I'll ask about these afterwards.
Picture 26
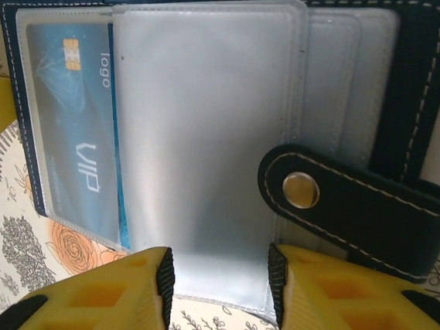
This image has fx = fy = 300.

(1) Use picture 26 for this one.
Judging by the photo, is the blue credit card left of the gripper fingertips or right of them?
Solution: left
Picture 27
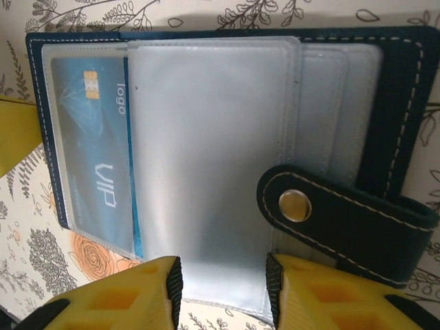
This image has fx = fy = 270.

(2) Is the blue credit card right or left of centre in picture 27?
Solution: left
